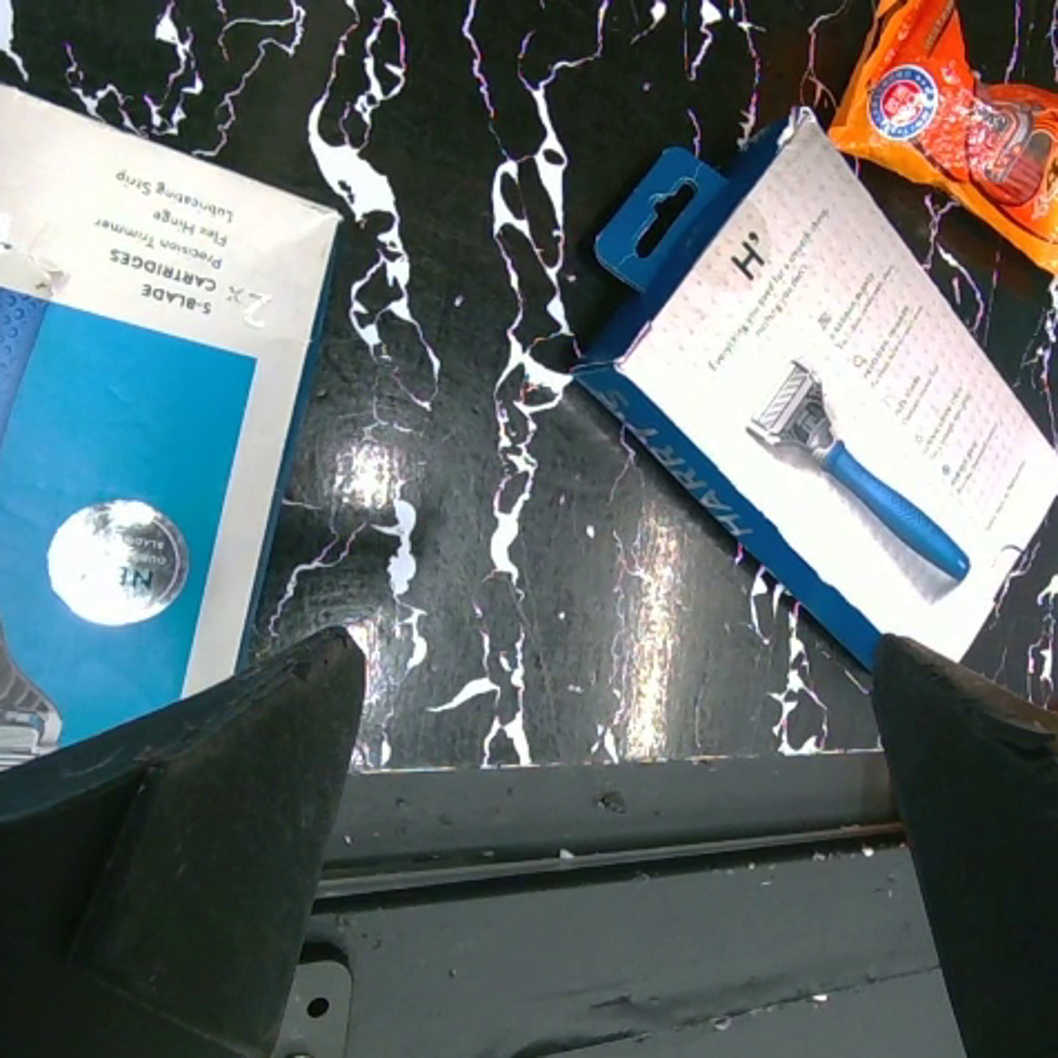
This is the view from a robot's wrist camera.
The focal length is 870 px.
Turning the camera which way, left or right, would fail to move the blue-and-white box at (781, 276) toward the centre of the frame?
[1] left [2] right
[1]
Of the two upright gridlines in a rule-of-thirds overlay, which one, left or right, is closer to the blue-and-white box at (781, 276)?
[1] right [2] left
[1]
